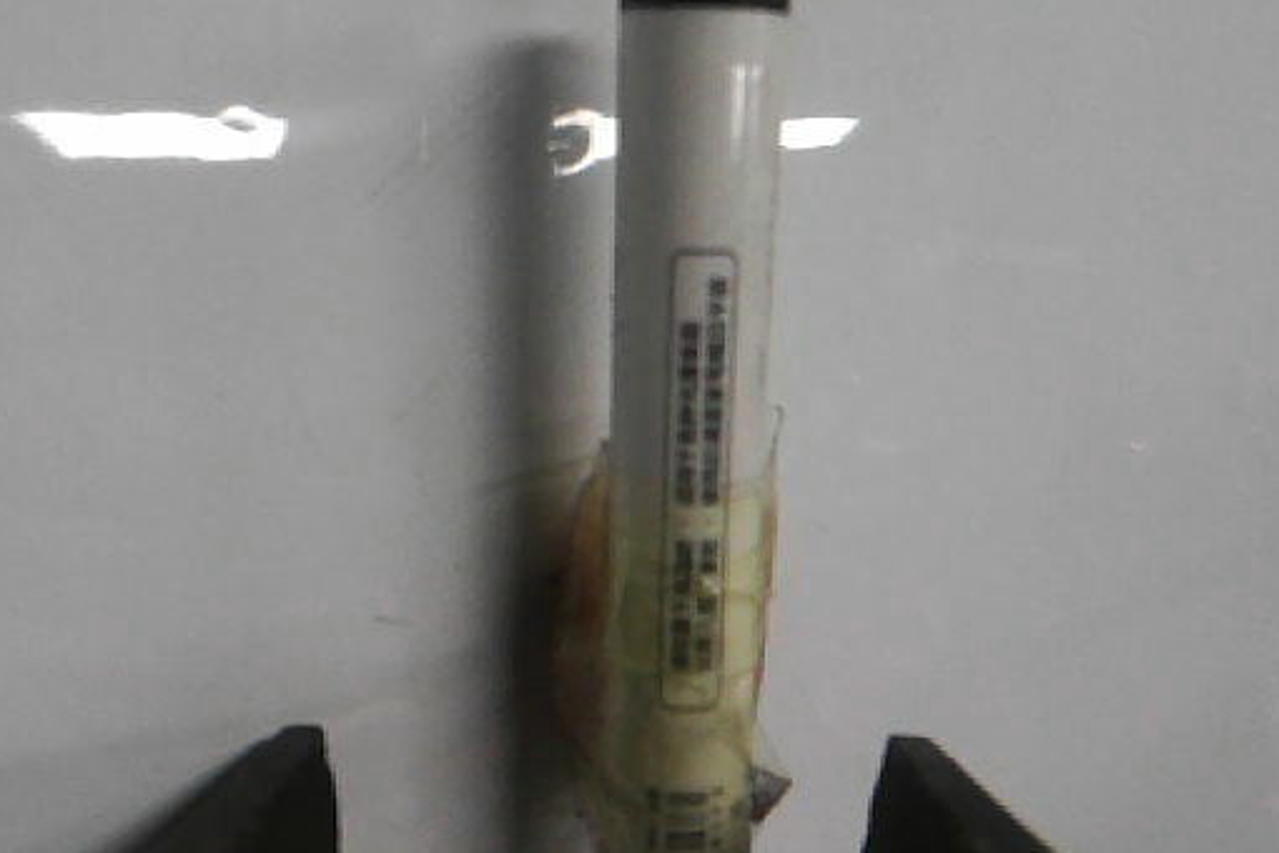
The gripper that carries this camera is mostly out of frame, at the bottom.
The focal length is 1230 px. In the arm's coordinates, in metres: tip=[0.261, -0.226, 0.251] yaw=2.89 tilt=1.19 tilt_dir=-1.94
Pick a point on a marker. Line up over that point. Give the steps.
Marker: pixel (700, 417)
Going straight down, the gripper lands at: (606, 818)
Error right in the picture: about -0.005 m (measured in the arm's xy plane; from this camera angle, the point appears right of the landing spot)
Error up in the picture: about 0.015 m
Picture right, in the arm's axes = (cos(yaw), sin(yaw)) = (cos(2.89), sin(2.89)) = (-0.969, 0.249)
Picture up, in the arm's axes = (-sin(yaw), cos(yaw)) = (-0.249, -0.969)
Move = error right * picture right + error up * picture up = -0.005 * (-0.969, 0.249) + 0.015 * (-0.249, -0.969) = (0.001, -0.016) m
Goal = tip + move = (0.261, -0.226) + (0.001, -0.016) = (0.262, -0.242) m
Length of the move = sqrt(0.001^2 + (-0.016)^2) = 0.016 m
Lined up before the move (within 0.02 m)? 0.016 < 0.02, so yes
